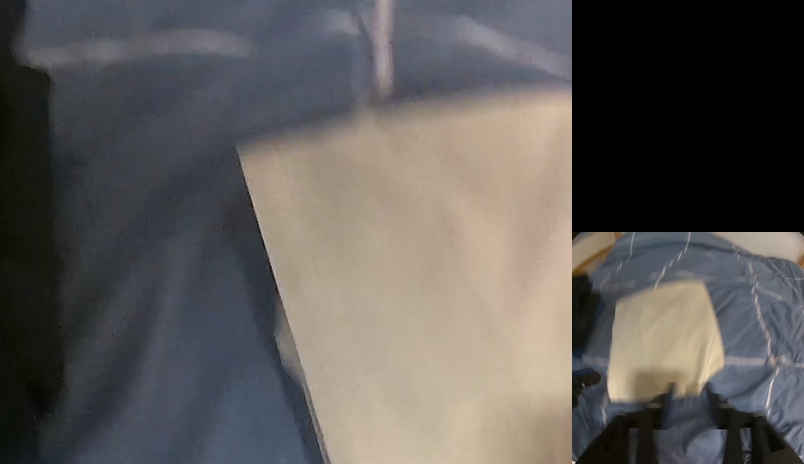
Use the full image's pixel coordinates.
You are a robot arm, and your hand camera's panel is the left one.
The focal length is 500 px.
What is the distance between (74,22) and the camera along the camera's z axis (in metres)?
0.329

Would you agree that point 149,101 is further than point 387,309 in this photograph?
Yes

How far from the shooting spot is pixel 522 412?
0.550ft

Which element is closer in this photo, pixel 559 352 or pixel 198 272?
pixel 559 352

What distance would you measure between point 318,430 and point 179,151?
0.161 m

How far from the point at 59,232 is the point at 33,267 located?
7.2 cm

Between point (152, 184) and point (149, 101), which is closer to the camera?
point (152, 184)

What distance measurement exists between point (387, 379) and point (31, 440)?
13.3 cm

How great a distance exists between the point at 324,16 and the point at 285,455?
0.270 meters

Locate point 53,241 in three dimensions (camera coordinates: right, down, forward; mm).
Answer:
(-91, -1, 181)

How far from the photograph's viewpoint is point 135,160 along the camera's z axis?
10.08 inches

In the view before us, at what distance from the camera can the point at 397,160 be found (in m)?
0.218

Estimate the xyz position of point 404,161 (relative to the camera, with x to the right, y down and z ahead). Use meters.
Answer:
(0.051, -0.033, 0.218)

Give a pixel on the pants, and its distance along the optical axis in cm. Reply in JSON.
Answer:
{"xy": [473, 325], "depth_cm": 18.2}

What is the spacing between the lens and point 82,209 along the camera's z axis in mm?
237

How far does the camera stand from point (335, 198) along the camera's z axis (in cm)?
20.8

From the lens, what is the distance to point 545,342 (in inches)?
7.14

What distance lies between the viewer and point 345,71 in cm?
29.3

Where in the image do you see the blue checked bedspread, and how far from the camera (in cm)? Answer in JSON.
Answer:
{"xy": [181, 259], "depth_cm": 22.5}
